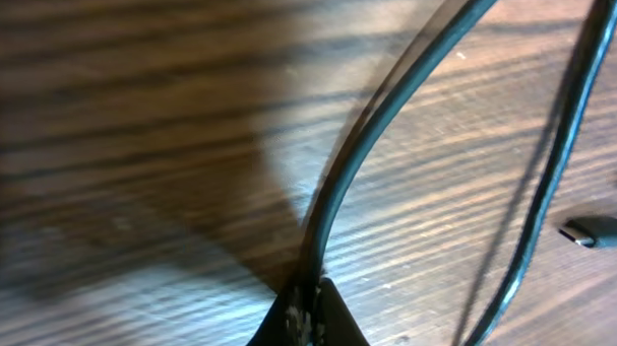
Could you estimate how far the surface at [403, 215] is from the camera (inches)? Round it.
About 4 inches from the camera.
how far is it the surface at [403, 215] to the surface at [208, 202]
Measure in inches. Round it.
Estimated: 2 inches.
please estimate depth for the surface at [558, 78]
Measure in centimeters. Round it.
Looks like 9 centimeters.
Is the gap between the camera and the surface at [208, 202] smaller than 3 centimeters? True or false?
false
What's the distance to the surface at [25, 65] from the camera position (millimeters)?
55 millimeters.
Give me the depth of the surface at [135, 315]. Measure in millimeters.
Somewhere near 84 millimeters.
